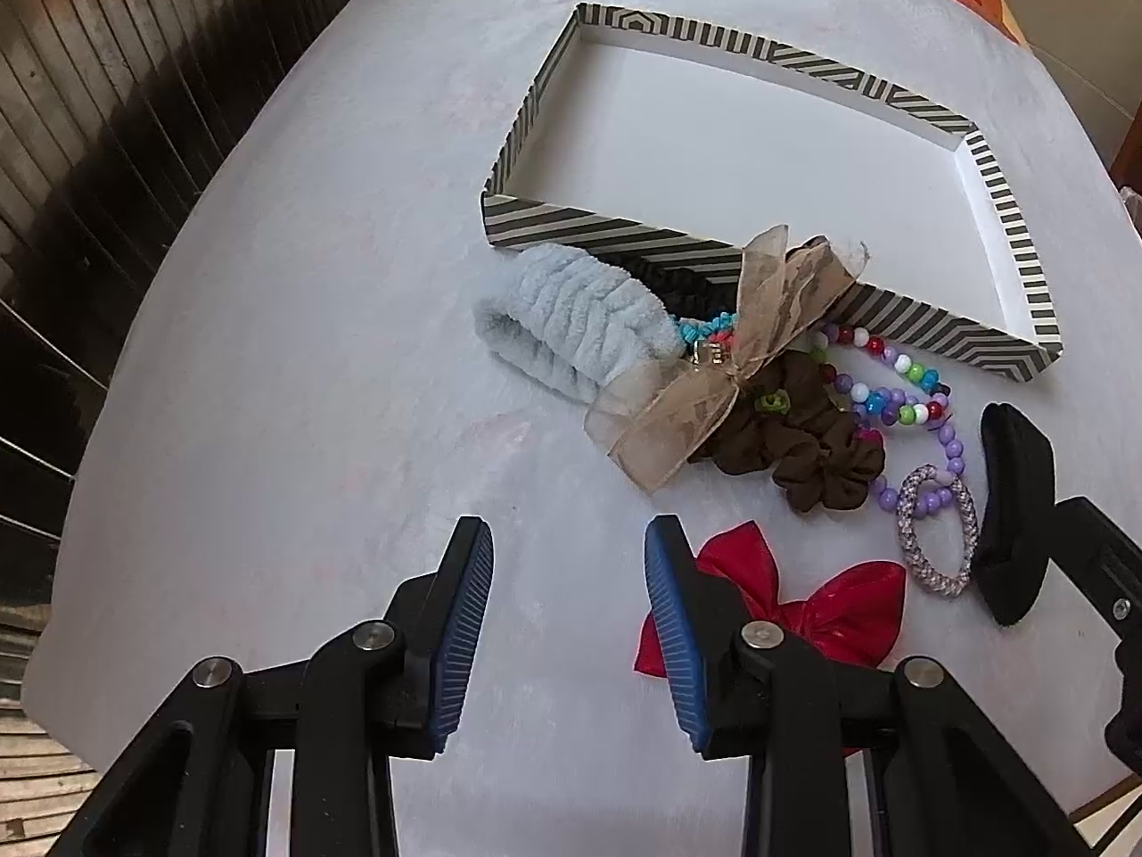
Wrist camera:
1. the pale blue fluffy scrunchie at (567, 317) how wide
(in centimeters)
Approximately 6.3cm.
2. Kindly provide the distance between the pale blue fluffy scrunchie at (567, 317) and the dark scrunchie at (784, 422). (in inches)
Estimated: 3.9in.
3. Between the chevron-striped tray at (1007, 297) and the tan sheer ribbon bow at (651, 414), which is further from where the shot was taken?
The more distant is the chevron-striped tray.
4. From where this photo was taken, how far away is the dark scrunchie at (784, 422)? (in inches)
8.4in, roughly.
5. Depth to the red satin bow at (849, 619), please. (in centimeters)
It's roughly 17.4cm from the lens.
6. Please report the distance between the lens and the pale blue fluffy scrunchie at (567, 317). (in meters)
It's roughly 0.207m from the lens.
